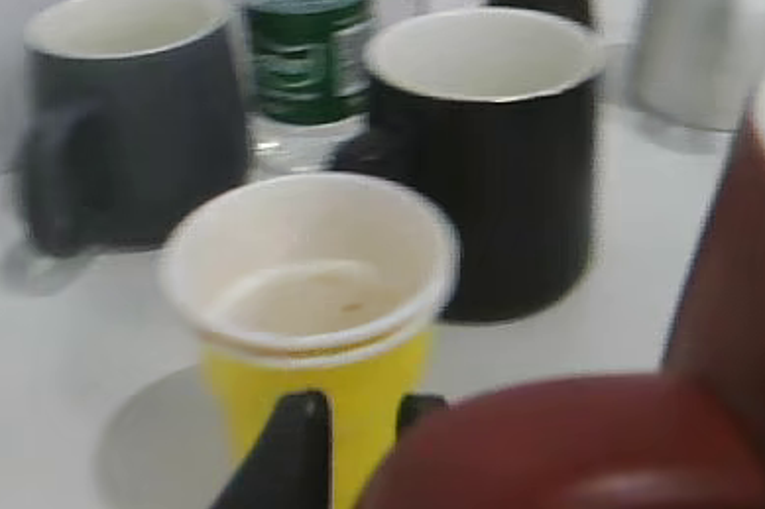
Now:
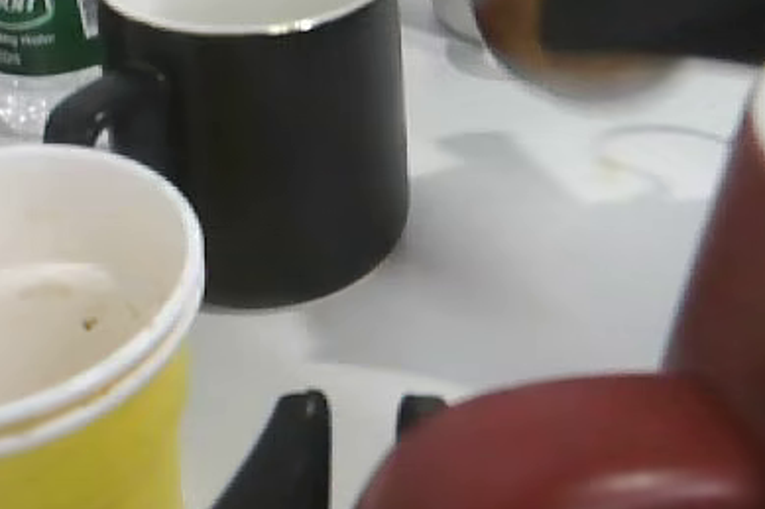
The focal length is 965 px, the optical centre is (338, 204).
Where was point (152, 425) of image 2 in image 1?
[410, 369]
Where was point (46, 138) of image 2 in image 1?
[336, 169]
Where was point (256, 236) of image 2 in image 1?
[472, 260]
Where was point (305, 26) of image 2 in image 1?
[525, 98]
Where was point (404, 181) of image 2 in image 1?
[595, 229]
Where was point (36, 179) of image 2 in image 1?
[337, 197]
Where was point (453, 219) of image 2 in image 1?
[636, 265]
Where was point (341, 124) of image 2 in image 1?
[548, 176]
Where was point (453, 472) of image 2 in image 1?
on the gripper
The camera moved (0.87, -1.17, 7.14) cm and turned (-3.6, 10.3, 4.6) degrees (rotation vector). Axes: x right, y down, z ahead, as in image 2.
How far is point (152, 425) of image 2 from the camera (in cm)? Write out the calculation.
Same point in image 1: (410, 369)
Lens distortion: small
Corrected for the turn = (410, 369) rotated by (3.6, -10.3, -4.6) degrees = (247, 308)
Parallax in y = 308 - 425 = -117 px
Pixels from centre = 308 - 204 = 104 px
Depth = (focal length * move down - pixels from centre * move ahead) / parallax = (965 * (-1.17) - 104 * 7.14) / (-117) = (-1129.05 - 742.56) / (-117) = -1871.61 / (-117) = 16.0 cm
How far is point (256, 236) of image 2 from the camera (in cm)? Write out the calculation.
Same point in image 1: (472, 260)
Lens distortion: small
Corrected for the turn = (472, 260) rotated by (3.6, -10.3, -4.6) degrees = (299, 195)
Parallax in x = 299 - 256 = 43 px
Pixels from centre = 299 - 338 = -39 px
Depth = (focal length * move right - pixels from centre * move ahead) / parallax = (965 * 0.87 - (-39) * 7.14) / 43 = (839.55 - (-278.46)) / 43 = 1118.01 / 43 = 26.0 cm
